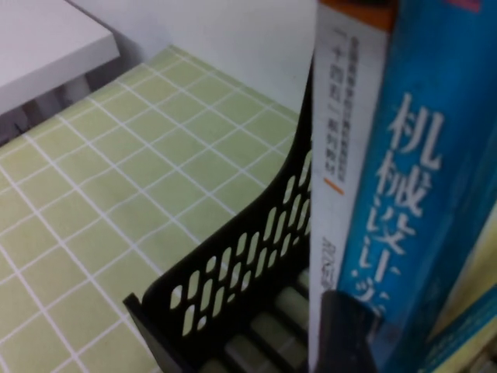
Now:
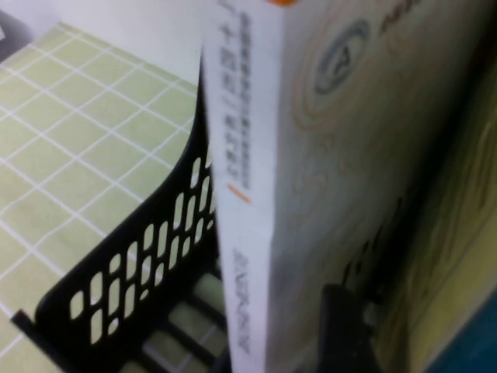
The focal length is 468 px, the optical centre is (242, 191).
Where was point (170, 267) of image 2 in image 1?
[256, 276]
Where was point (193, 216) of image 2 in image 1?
[282, 230]
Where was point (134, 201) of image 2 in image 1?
[226, 213]
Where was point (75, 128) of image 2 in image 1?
[178, 142]
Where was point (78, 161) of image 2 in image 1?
[178, 171]
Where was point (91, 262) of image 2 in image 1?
[192, 259]
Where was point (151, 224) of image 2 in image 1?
[245, 233]
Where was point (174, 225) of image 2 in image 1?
[264, 237]
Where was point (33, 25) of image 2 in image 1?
[146, 47]
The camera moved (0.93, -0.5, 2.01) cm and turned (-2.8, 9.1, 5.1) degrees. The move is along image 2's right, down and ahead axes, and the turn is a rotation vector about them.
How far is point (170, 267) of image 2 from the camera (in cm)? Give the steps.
In image 1: (256, 276)
Lens distortion: small
Corrected for the turn = (256, 276) rotated by (2.8, -9.1, -5.1) degrees = (188, 255)
Shift in x = 188 − 170 = 18 px
Pixels from centre = 188 − 242 = -54 px
Depth = (focal length × move right − pixels from centre × move ahead) / shift = (468 × 0.93 − (-54) × 2.01) / 18 = (435.24 − (-108.54)) / 18 = 543.78 / 18 = 30.2 cm
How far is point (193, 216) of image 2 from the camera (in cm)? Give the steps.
In image 1: (282, 230)
Lens distortion: small
Corrected for the turn = (282, 230) rotated by (2.8, -9.1, -5.1) degrees = (210, 207)
Shift in x = 210 − 193 = 17 px
Pixels from centre = 210 − 242 = -32 px
Depth = (focal length × move right − pixels from centre × move ahead) / shift = (468 × 0.93 − (-32) × 2.01) / 17 = (435.24 − (-64.32)) / 17 = 499.56 / 17 = 29.4 cm
